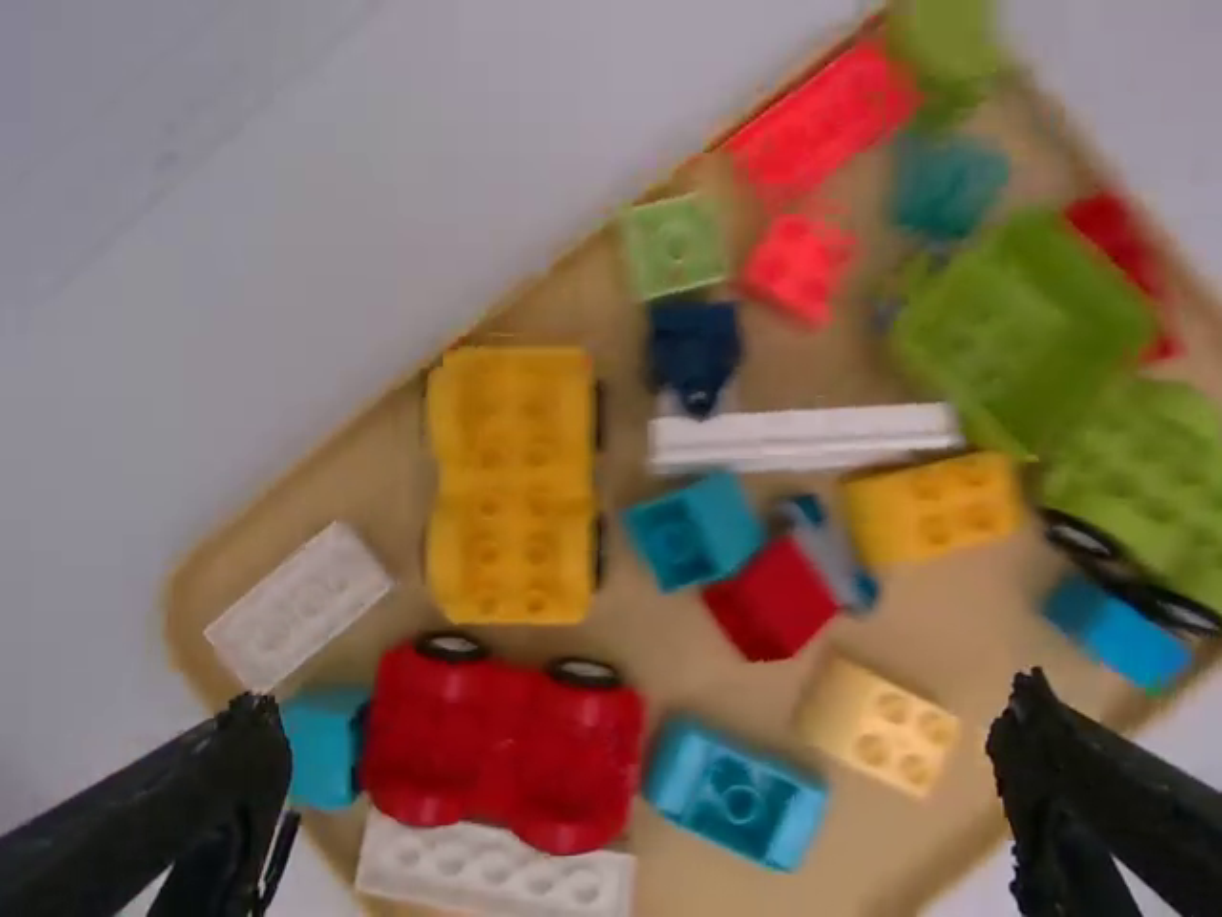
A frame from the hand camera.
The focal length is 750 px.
Quick check: width of the teal block at (737, 793)? Reply in plain English.
Best guess: 1.4 in.
I'd like to know the width of the deep yellow block at (932, 505). Reply in plain English.
I'd put it at 1.3 in.
Ignore everything else; how wide is the paler yellow block at (877, 726)? Reply in plain English.
Just about 1.3 in.
Estimate the real-world distance between the deep yellow block at (932, 505) and the teal block at (737, 793). Reply in plain English.
About 4.9 in, straight-line.
From the image, estimate how long the paler yellow block at (877, 726) really is. Reply in plain English.
Probably 2.1 in.
Looking at this picture, how long is the teal block at (737, 793)? Reply in plain English.
Around 2.5 in long.
